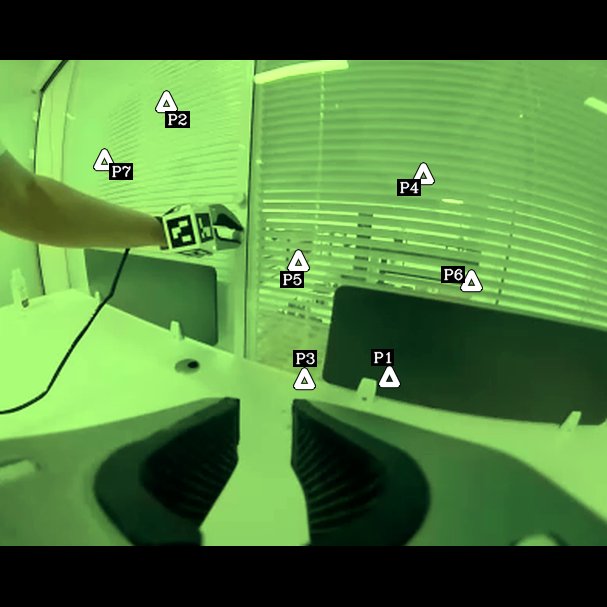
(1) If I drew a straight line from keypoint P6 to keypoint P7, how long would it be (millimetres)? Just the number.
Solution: 1268
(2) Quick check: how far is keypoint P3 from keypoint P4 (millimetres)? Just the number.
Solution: 520
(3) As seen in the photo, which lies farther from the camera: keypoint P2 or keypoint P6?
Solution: keypoint P2
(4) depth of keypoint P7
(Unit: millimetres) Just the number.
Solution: 638
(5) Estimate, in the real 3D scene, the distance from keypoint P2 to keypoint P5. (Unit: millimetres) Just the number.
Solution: 669
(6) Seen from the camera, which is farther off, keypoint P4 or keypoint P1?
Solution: keypoint P1
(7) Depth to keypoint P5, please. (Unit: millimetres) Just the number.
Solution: 525
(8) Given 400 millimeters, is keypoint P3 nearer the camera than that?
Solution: Nope.
